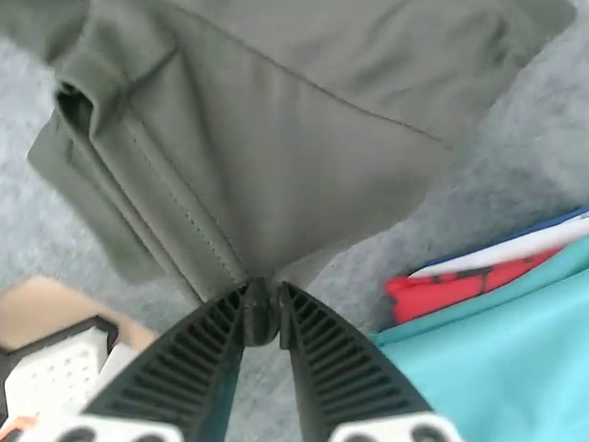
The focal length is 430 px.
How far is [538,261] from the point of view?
21.6 cm

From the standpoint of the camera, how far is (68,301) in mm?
249

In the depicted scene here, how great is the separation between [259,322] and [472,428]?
179 mm

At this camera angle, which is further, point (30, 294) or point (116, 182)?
point (30, 294)

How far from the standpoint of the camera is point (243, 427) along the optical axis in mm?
266

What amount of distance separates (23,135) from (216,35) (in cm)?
10.7

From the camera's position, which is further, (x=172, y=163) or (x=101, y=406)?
(x=172, y=163)

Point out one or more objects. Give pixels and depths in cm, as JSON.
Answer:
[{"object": "olive shirt", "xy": [300, 136], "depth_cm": 21.1}, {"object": "teal shirt", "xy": [500, 374], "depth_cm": 22.0}]

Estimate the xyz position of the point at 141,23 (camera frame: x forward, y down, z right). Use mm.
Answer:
(187, -86, -66)

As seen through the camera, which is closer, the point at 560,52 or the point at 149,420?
the point at 149,420

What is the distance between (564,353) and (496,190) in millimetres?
88

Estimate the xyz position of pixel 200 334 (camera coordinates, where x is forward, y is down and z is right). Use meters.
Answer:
(0.104, 0.027, -0.023)

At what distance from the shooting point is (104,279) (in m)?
0.237

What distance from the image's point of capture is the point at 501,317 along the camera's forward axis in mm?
209

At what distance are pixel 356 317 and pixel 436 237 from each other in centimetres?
6.7

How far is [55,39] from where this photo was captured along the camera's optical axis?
187 millimetres

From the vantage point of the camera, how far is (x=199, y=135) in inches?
7.97

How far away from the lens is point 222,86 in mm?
203
